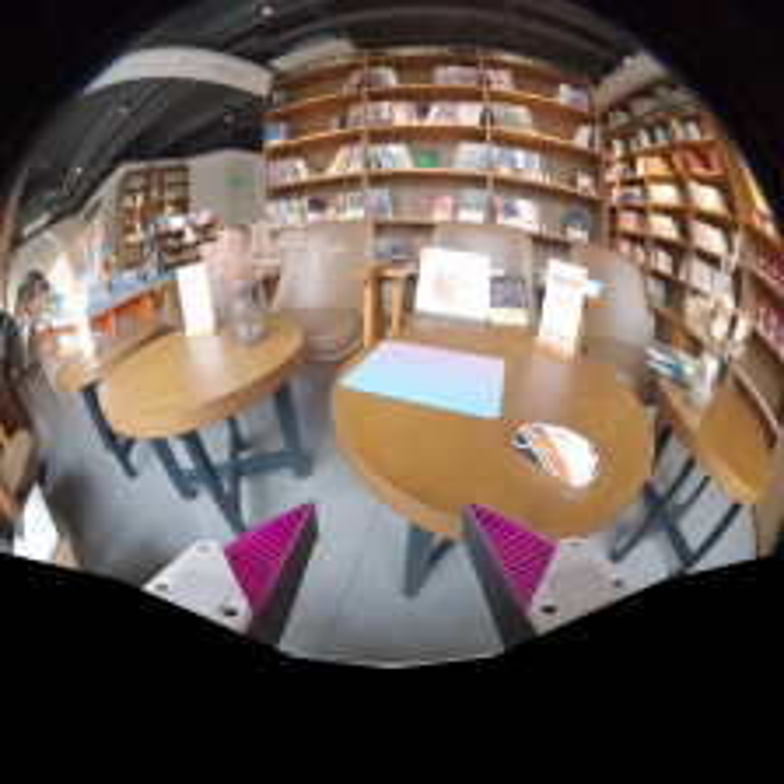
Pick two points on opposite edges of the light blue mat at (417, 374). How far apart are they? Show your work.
Physical size ≈ 26.8 cm
Edge pixels: (358, 364), (502, 390)
Size in the image = √((502 - 358)² + (390 - 364)²) = 146 px
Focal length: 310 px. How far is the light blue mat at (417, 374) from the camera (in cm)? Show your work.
Depth = focal length · physical size / size in the image = 310 · 26.8 / 146 = 56.9 cm
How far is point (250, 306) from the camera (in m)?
0.637
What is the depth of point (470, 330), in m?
0.743
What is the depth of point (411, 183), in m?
1.955
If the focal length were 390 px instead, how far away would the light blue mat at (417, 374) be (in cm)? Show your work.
Depth = focal length · physical size / size in the image = 390 · 26.8 / 146 = 71.6 cm
